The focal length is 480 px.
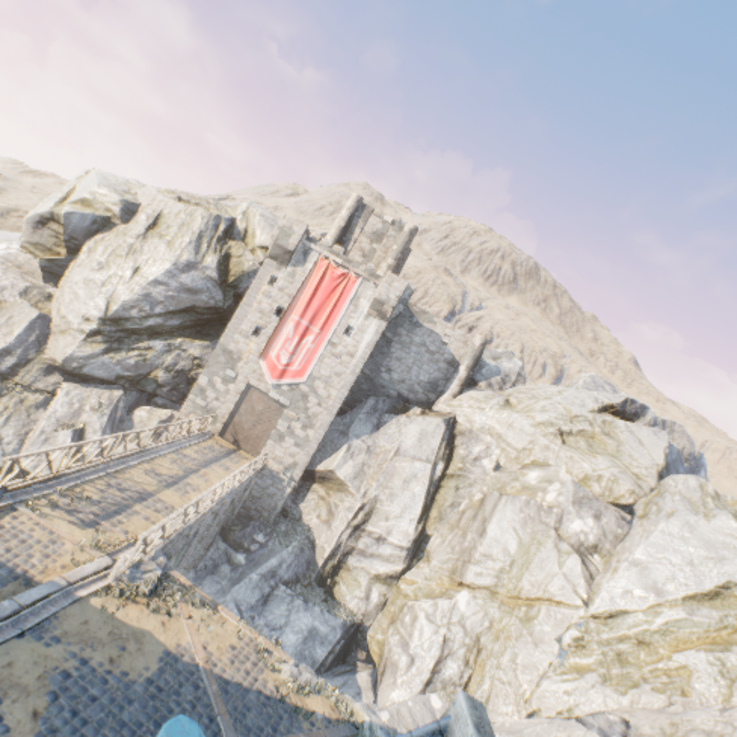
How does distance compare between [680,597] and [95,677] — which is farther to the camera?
[680,597]

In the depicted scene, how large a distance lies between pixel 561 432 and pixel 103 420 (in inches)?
1115

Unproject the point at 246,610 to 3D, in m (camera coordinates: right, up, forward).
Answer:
(-6.46, -12.79, 25.26)

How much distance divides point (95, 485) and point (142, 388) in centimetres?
1705

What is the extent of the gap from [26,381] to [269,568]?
780 inches

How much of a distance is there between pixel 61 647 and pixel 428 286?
68123mm

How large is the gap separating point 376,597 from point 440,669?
5.98 m

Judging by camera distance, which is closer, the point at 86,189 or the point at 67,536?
the point at 67,536

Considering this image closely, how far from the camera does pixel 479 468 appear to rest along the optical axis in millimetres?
30093

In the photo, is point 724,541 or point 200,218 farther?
point 200,218

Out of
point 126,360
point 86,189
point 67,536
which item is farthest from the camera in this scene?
point 86,189

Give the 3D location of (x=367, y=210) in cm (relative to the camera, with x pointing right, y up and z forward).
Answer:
(-12, 1205, 3685)

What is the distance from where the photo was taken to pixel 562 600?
2103 cm

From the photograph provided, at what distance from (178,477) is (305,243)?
1715cm

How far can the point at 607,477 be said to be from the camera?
2676 cm

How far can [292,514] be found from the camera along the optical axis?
30.8 meters

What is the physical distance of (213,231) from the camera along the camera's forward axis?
1306 inches

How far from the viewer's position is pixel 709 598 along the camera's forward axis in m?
19.7

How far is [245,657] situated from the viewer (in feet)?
41.5

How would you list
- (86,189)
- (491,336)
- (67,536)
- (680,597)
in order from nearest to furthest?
(67,536)
(680,597)
(86,189)
(491,336)

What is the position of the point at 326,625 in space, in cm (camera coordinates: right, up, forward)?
(-218, -1324, 2484)

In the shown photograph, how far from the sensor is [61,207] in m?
36.0

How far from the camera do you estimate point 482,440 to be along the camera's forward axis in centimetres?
3127
